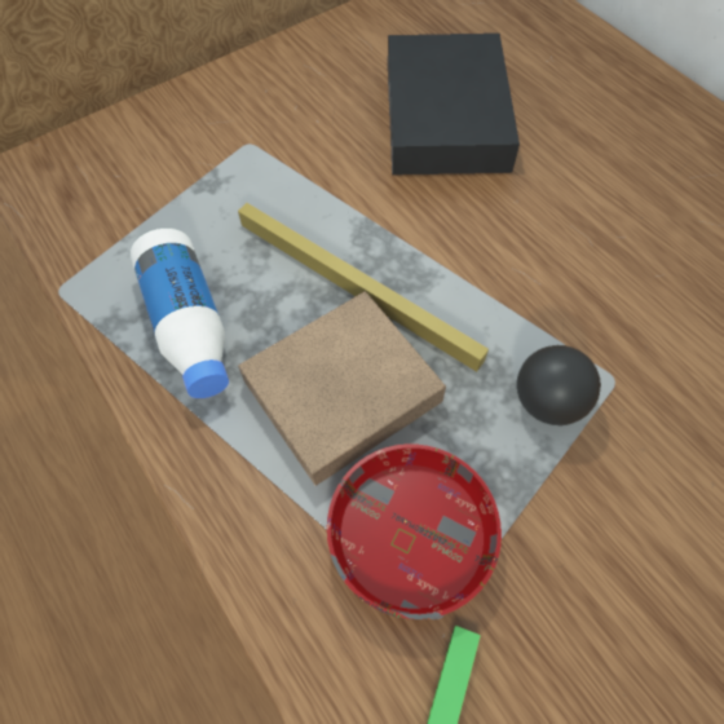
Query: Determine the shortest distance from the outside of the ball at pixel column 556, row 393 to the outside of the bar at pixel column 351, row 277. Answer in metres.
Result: roughly 0.028 meters
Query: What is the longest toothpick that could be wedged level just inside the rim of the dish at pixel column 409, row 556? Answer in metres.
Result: roughly 0.106 meters
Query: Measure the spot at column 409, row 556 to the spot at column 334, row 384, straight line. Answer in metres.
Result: roughly 0.127 meters
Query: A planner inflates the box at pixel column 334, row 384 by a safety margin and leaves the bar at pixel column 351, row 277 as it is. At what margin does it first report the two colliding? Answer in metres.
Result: roughly 0.006 meters
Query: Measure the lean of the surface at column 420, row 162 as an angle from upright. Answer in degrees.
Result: roughly 0 degrees
